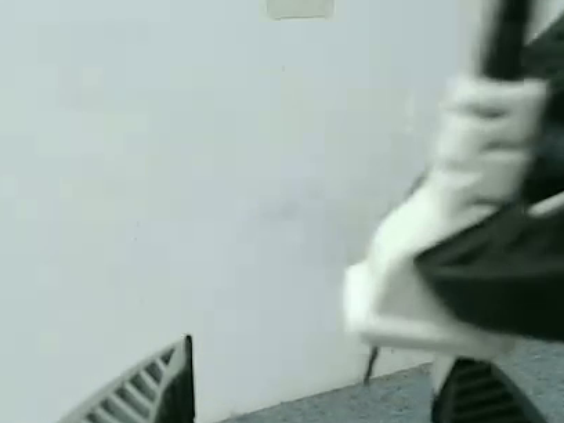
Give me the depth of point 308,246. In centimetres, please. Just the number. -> 54.3
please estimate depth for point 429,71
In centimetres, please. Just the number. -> 55.5
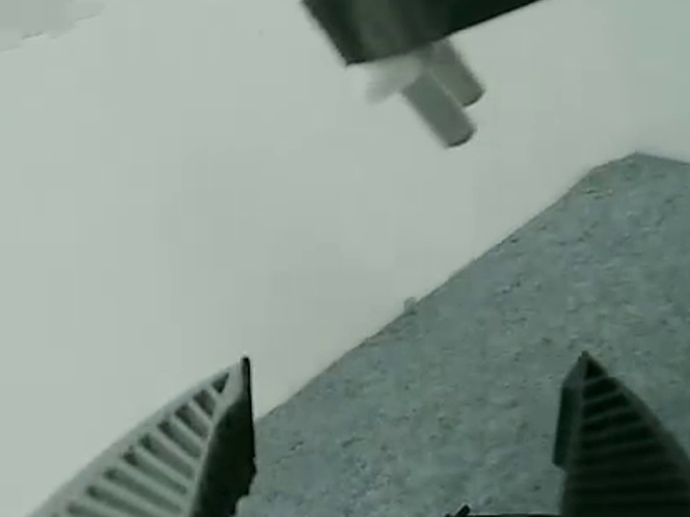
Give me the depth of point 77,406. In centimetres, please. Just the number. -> 51.6
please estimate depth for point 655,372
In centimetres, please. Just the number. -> 49.8
